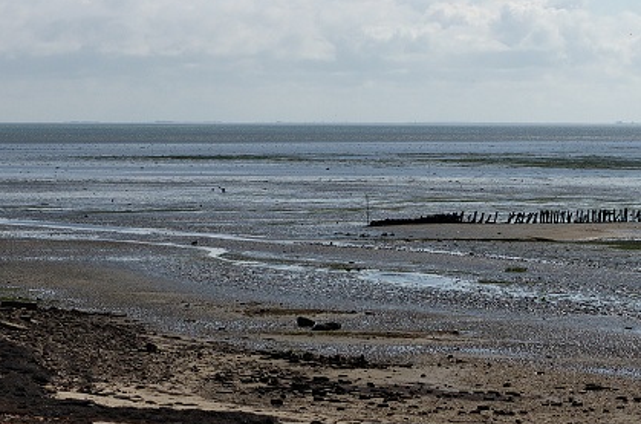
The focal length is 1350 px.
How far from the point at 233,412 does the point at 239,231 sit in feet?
132

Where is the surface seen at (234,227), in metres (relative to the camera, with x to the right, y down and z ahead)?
(-4.23, 0.75, 66.61)

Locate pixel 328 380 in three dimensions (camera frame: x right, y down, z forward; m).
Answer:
(0.16, 3.40, 27.16)

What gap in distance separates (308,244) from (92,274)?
14168 mm

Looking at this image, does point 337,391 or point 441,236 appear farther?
point 441,236

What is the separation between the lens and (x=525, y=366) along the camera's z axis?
1159 inches

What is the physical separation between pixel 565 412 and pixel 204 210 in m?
54.6

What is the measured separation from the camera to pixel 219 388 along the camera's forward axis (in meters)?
26.1

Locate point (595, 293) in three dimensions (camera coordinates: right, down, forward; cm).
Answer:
(844, 252, 4234)

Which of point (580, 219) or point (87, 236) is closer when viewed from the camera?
point (87, 236)

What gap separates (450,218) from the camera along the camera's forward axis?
71.6 m

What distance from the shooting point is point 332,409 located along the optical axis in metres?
24.5

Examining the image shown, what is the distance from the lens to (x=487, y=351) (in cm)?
3138

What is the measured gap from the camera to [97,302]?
1532 inches

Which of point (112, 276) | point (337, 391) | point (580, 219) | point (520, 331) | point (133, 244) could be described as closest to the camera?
point (337, 391)

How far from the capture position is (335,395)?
25.7 m

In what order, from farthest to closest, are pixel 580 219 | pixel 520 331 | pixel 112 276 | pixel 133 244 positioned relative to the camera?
pixel 580 219 > pixel 133 244 > pixel 112 276 > pixel 520 331

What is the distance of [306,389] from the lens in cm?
2614

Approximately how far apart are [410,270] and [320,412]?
24.3 m

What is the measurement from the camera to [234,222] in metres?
69.4

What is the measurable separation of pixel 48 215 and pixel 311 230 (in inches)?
684

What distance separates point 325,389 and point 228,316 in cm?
1069

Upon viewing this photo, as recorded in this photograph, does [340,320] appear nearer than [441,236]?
Yes
